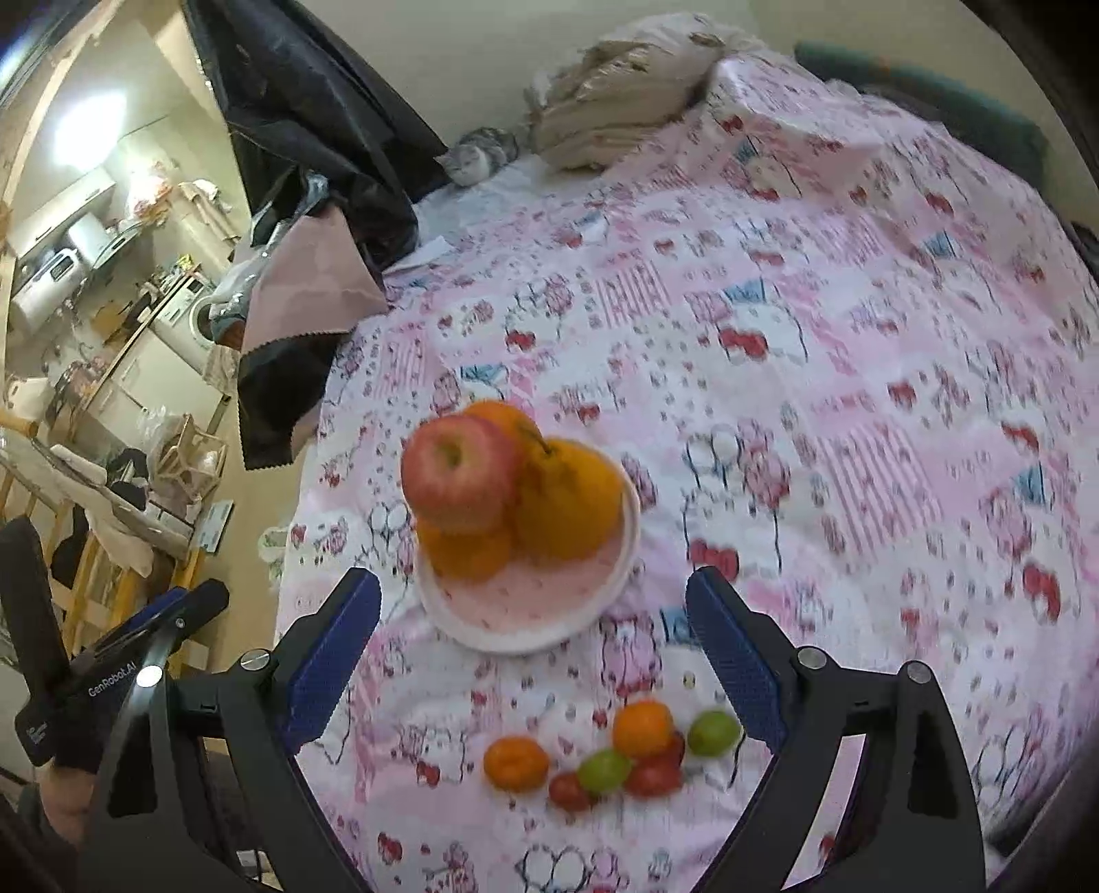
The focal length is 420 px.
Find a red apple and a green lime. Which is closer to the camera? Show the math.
Red apple: at (459, 466), depth: about 26.3 cm
Green lime: at (715, 730), depth: about 20.0 cm
Compare the depths: 20.0 < 26.3
Closer: green lime
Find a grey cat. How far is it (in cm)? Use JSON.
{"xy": [486, 150], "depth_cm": 104.5}
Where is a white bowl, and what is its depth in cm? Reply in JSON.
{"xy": [589, 584], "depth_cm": 31.6}
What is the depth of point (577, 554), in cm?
31.2
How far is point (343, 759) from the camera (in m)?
0.286
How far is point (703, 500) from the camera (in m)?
0.321
